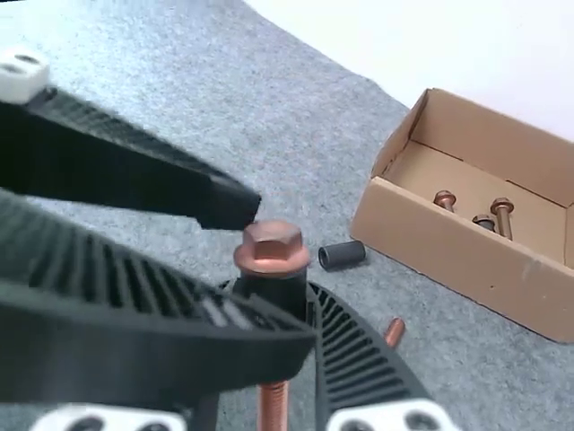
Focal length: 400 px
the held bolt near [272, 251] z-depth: 0.10 m
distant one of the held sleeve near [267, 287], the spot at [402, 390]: The held sleeve near [267, 287]
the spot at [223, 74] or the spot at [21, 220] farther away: The spot at [223, 74]
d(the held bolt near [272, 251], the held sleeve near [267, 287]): 0.01 m
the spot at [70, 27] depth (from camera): 0.50 m
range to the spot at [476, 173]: 0.44 m
